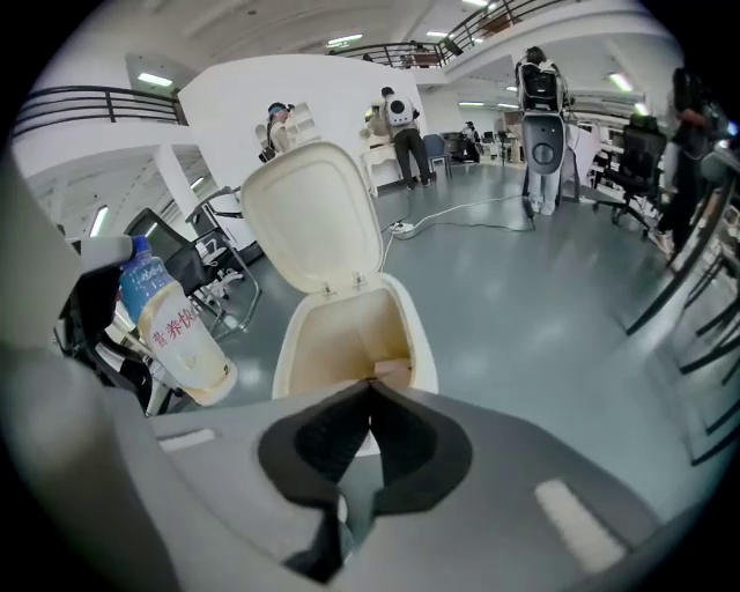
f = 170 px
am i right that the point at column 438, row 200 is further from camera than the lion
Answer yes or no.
I can't find the lion in this picture.
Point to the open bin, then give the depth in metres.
column 306, row 346, 0.32 m
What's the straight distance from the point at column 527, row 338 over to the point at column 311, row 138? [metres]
3.49 m
